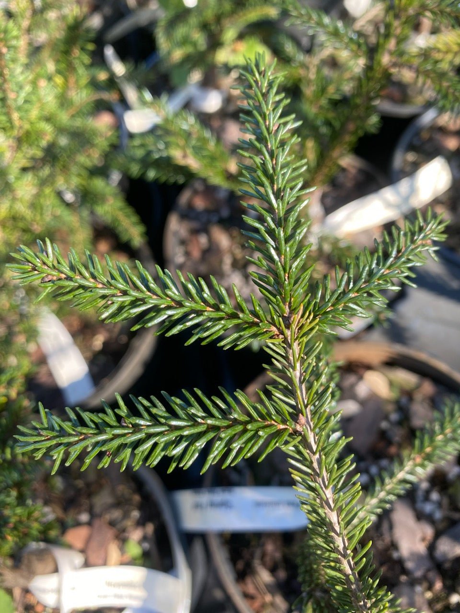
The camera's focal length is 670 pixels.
(1) how wide the white plastic plant tag located at 238,510 is?
Solution: About 0.020 m across.
(2) Give me the depth of the wood chip located at 411,540.
Solution: The wood chip located at 411,540 sits about 0.308 m away.
(3) how wide would u say the conifer branch located at 161,433 is
Solution: About 0.024 m, judging by the image.
(4) Estimate depth: the conifer branch located at 161,433.
Solution: Estimated at 0.206 m.
